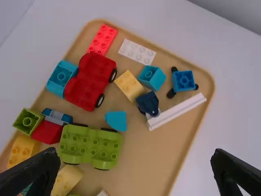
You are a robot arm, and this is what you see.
Question: Of the pale yellow block at (x=67, y=179) and the small red block at (x=102, y=40), which is a longer way from the camera?
Answer: small red block

Question: camera to the white block at (x=137, y=51) distance pls
Use mm. No need to be exact. Digits only.
Answer: 294

Question: Depth estimate for the spot at pixel (x=67, y=54), please. Use mm. No need to be exact. Digits only.
Answer: 295

Question: Estimate the camera's range to the spot at pixel (x=237, y=42). Use mm. No need to be exact. Digits only.
Answer: 313

Question: Is the spot at pixel (x=42, y=114) less than 110 millimeters from the camera?
Answer: no

Question: Guess how far the spot at pixel (x=218, y=81) is from the lens. Use mm. No need to be exact. Digits only.
Answer: 298

